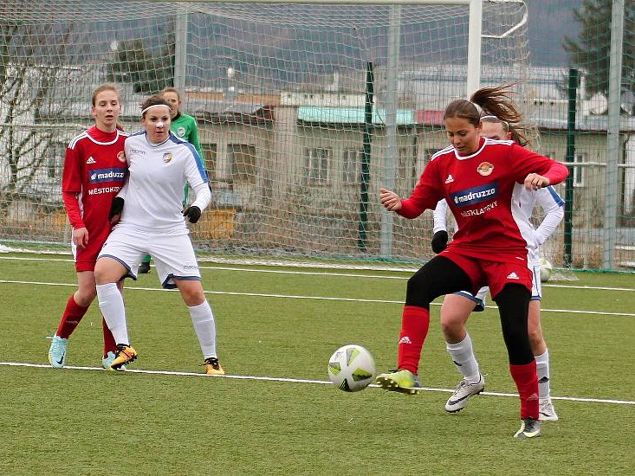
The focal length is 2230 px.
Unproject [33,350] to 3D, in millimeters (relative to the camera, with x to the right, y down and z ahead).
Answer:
(-1780, 703, 13972)

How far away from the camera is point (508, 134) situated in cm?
1116

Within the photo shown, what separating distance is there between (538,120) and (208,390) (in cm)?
2040

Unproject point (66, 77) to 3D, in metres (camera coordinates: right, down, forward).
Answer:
(-3.40, -2.17, 30.16)

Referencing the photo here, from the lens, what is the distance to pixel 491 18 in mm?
26340

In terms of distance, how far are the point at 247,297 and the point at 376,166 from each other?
7763mm

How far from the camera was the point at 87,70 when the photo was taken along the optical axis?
1195 inches

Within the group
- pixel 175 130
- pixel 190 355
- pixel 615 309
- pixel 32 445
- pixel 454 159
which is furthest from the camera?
pixel 615 309

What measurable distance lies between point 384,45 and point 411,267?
10.4ft

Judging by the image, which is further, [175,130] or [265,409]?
[175,130]

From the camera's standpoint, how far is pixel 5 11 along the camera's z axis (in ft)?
98.1

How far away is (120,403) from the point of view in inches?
415

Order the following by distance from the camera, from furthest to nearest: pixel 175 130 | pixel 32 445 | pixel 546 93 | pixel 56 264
pixel 546 93 > pixel 56 264 > pixel 175 130 > pixel 32 445

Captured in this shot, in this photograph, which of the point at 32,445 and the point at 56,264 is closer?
the point at 32,445

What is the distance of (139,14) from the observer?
1125 inches

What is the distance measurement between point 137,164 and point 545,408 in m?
3.32

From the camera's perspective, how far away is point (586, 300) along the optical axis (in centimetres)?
2201

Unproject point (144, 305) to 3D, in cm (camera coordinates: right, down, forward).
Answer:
(-148, 58, 1903)

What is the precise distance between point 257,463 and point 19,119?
2248 centimetres

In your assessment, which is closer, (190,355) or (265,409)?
(265,409)

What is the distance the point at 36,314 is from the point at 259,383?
5.74m

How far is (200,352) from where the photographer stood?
14244 millimetres

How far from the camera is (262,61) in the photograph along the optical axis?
2910 cm
